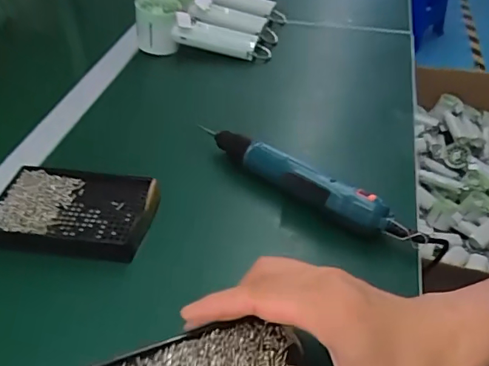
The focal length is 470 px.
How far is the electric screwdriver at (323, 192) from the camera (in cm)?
43.8
